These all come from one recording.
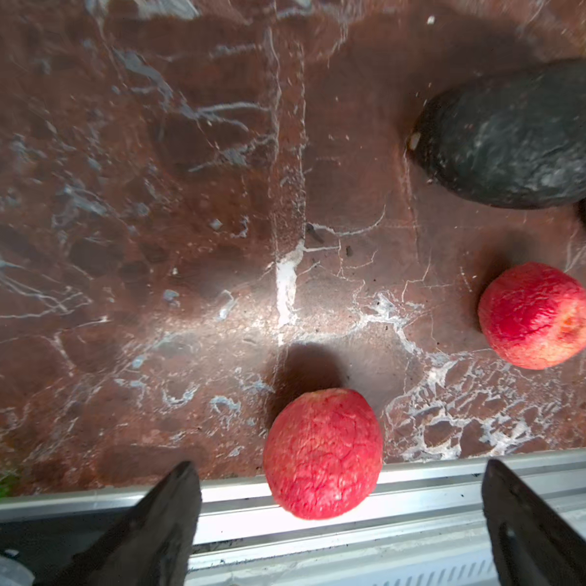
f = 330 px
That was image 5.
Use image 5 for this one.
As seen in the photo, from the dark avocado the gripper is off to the left.
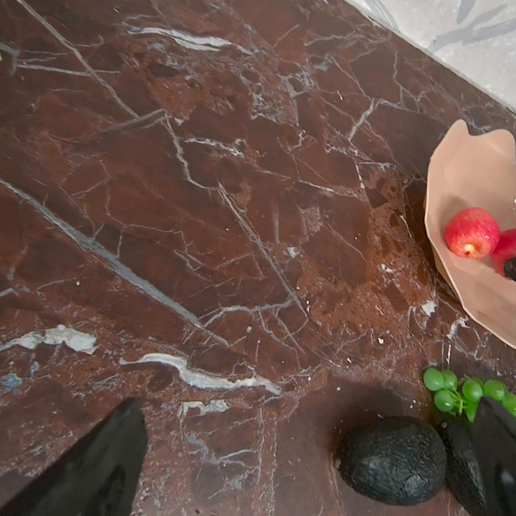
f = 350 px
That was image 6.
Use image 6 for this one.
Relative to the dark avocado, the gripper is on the left.
